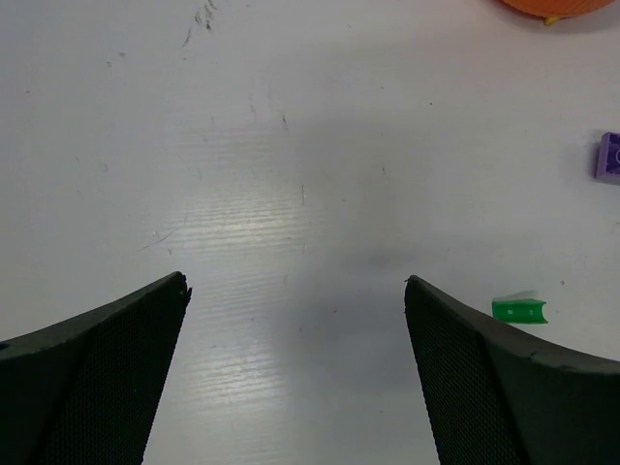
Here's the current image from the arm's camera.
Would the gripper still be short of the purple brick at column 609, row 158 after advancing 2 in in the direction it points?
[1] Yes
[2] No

[1]

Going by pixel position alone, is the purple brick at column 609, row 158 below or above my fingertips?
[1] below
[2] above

[2]

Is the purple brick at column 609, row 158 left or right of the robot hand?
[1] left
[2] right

[2]

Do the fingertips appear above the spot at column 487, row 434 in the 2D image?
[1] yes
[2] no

[1]

